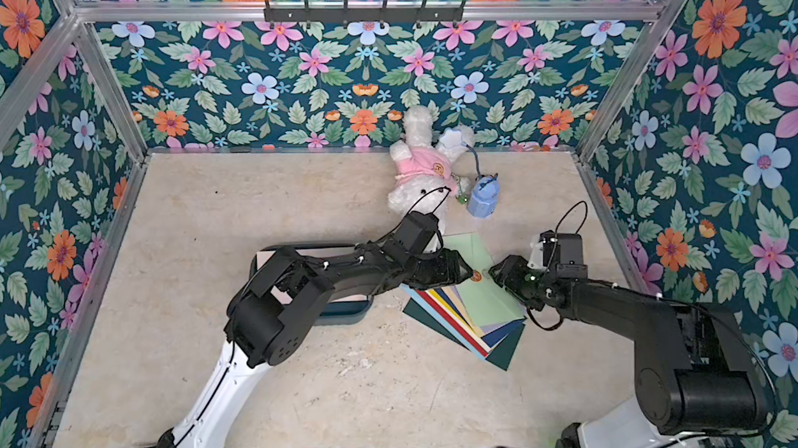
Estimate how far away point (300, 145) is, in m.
1.247
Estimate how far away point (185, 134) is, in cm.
122.4
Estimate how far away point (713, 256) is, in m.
0.860
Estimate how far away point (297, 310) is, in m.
0.574
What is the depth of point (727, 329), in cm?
46.6
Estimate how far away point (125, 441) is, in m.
0.798
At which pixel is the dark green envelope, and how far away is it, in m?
(502, 358), 0.887 m
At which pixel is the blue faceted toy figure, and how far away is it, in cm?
(486, 189), 103.2 cm
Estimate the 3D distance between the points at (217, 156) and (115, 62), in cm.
33.2
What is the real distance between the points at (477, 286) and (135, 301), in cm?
70.5
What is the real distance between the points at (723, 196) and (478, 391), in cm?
55.9
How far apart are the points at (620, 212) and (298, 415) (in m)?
0.882
